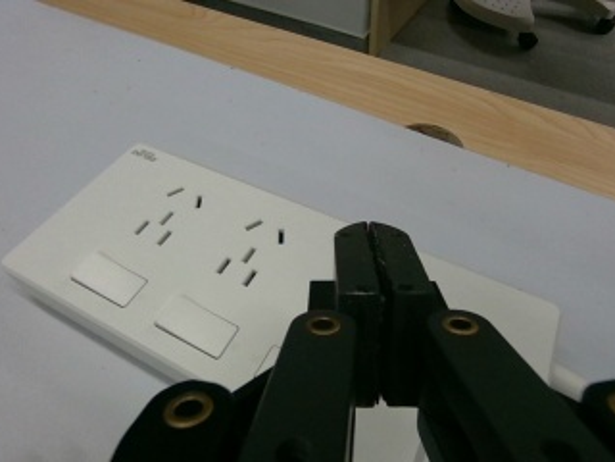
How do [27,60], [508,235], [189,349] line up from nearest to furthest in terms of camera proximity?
1. [189,349]
2. [508,235]
3. [27,60]

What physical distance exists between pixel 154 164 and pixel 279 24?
1.490 metres

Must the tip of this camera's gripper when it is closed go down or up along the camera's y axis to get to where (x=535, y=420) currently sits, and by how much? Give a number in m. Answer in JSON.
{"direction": "down", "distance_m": 0.017}

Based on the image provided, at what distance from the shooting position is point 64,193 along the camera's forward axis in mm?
237

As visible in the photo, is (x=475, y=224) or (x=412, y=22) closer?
(x=475, y=224)

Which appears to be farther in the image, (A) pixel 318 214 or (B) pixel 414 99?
(B) pixel 414 99

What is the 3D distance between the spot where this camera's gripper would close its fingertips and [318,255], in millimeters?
63

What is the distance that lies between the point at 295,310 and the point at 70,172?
17.1cm

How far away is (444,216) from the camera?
0.214 metres

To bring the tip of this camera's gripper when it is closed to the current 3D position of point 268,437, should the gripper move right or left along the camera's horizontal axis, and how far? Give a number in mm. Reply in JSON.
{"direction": "left", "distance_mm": 20}

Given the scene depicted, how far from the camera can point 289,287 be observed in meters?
0.165

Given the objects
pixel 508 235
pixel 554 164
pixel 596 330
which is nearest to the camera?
pixel 596 330

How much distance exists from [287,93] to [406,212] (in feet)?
0.410

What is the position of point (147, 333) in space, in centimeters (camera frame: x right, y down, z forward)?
(-5.9, 3.8, 15.6)

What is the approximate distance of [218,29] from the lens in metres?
0.383

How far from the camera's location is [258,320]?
15.7 centimetres

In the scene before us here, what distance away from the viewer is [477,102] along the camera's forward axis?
0.305m

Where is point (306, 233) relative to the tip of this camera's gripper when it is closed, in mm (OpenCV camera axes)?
(-16, -5, 69)

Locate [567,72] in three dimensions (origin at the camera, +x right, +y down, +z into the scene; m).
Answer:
(0.886, -0.540, 1.361)

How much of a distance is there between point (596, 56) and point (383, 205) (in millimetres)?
1655

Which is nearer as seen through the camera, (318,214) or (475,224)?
(318,214)

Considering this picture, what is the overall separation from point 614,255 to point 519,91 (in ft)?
4.309

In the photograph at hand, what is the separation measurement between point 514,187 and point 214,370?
180 mm

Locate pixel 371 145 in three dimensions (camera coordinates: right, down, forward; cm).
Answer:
(3.9, -5.1, 25.0)

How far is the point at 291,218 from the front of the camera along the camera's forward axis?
0.186 meters

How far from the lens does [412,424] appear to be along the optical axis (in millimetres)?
131

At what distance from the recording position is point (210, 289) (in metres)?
0.166
